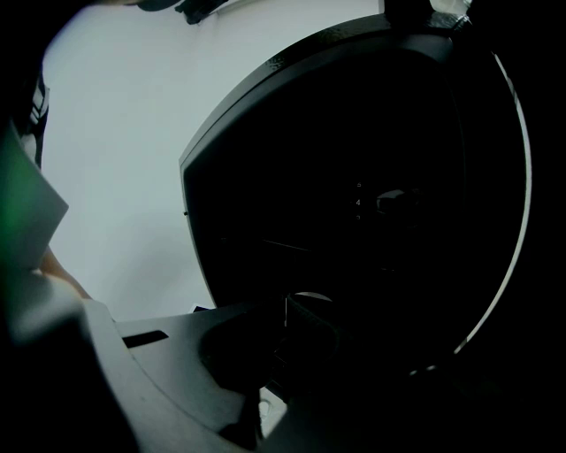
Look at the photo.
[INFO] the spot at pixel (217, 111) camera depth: 9.7 centimeters
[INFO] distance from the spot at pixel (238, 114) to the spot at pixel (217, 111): 4.1 centimeters
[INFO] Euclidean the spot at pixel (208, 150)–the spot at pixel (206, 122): 3.3 centimeters
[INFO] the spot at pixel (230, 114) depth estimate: 8.8 centimeters
